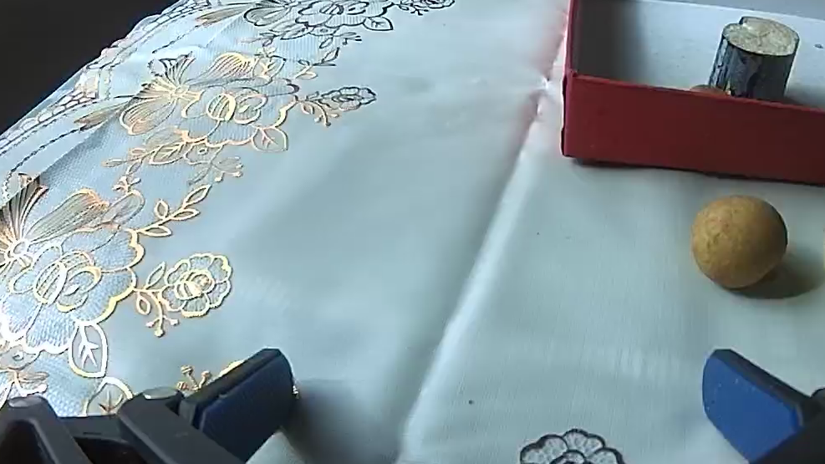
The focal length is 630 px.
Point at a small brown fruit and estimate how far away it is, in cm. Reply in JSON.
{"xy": [735, 232], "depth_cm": 16.8}
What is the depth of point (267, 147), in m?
0.238
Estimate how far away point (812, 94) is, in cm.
27.0
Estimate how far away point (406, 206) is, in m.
0.210
